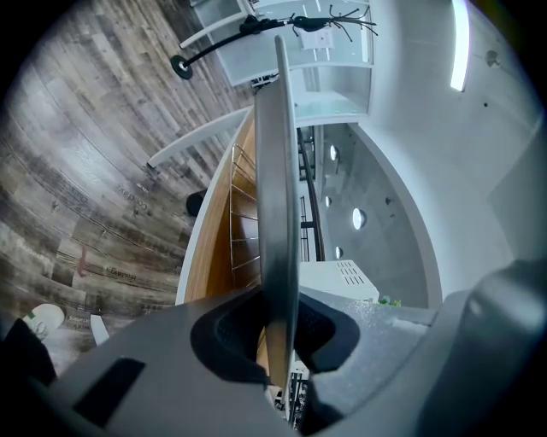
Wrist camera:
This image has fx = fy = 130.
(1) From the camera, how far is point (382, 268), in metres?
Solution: 2.770 metres.
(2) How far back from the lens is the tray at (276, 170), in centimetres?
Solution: 6.4 centimetres.
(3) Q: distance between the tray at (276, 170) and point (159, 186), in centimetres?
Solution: 101.8 centimetres.
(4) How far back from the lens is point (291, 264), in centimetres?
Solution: 6.9 centimetres.
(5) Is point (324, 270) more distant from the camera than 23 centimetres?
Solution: Yes.
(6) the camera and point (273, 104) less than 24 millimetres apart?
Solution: No.
